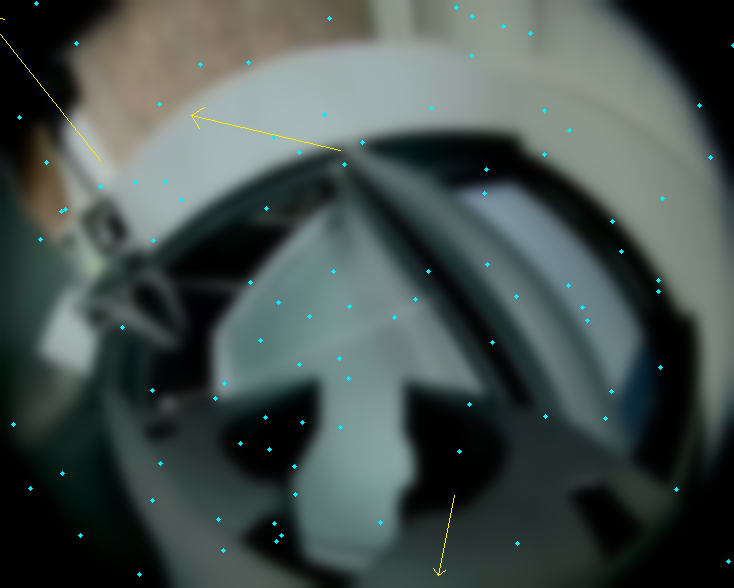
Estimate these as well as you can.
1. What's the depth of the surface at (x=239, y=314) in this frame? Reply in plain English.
23.4 inches or so.
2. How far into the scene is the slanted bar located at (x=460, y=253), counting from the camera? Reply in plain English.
Roughly 5.7 inches.
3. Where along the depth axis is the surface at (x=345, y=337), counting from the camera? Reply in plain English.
About 12.5 inches from the camera.
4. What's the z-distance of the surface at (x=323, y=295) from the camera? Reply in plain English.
Approximately 15.1 inches.
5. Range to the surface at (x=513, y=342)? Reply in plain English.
4.0 inches.
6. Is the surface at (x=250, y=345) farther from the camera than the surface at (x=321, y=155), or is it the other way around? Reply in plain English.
The surface at (x=250, y=345) is the more distant one.
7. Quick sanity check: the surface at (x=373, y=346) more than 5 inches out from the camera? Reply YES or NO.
YES
